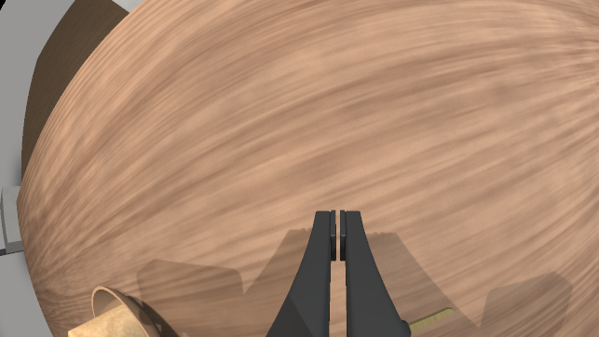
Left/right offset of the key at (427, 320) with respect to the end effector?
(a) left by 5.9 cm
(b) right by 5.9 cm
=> (b) right by 5.9 cm
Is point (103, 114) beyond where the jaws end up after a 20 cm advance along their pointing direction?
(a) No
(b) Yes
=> (a) No
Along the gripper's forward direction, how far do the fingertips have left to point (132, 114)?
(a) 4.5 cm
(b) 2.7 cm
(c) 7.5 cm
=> (c) 7.5 cm
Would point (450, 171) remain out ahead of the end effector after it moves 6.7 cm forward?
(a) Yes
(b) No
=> (b) No
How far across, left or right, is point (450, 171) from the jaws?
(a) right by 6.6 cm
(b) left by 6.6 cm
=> (a) right by 6.6 cm
